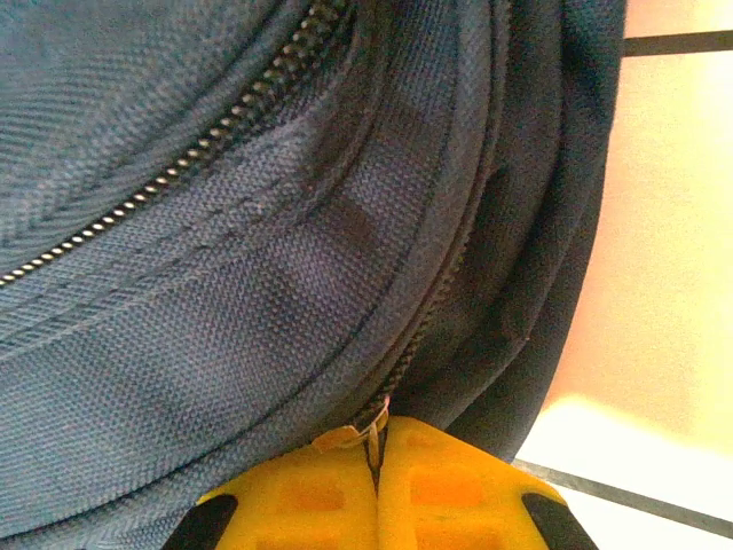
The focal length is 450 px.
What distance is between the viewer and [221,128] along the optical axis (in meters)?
0.06

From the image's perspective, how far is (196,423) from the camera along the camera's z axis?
0.208 feet

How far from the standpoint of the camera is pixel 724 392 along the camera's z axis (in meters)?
0.09

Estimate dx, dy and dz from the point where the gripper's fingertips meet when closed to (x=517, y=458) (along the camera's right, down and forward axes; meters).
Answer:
(0.036, 0.011, 0.021)

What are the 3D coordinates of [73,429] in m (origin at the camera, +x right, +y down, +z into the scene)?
(-0.040, 0.020, 0.061)

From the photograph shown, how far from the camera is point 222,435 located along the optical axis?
6.5 cm

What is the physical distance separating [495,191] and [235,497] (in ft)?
0.22

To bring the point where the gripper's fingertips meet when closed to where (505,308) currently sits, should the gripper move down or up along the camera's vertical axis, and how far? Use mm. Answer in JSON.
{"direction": "up", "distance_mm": 29}

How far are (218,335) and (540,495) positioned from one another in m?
0.05

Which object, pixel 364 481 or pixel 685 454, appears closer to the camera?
pixel 364 481

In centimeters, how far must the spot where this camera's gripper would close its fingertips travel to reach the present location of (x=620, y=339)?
6.0

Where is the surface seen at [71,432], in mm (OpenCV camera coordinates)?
(-40, 21, 61)

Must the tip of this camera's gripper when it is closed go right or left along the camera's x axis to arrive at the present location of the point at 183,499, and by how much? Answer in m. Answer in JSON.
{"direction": "left", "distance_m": 0.028}

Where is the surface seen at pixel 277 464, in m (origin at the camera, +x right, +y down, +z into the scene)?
(-0.014, 0.028, 0.069)

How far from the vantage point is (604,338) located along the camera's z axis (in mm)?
103

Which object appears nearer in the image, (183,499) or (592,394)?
(183,499)

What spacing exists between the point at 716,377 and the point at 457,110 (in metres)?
0.08

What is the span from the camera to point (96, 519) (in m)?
0.07

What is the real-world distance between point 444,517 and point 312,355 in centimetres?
2.8

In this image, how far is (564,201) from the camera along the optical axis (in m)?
0.09

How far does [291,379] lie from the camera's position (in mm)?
65

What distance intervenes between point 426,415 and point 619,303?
5.2 centimetres

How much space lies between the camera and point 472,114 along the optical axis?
6.6 centimetres

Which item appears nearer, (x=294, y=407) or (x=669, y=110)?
(x=294, y=407)

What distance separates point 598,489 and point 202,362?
0.10 m
